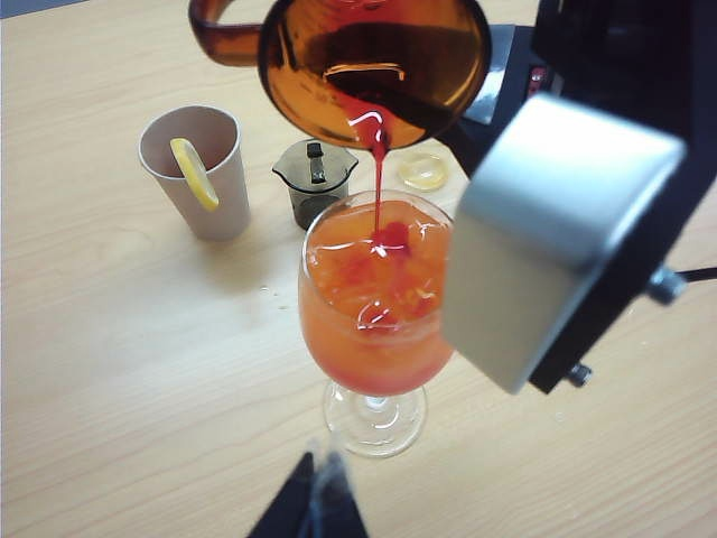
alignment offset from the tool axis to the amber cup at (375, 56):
1 cm to the right; 6 cm up.
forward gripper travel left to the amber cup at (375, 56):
10 cm.
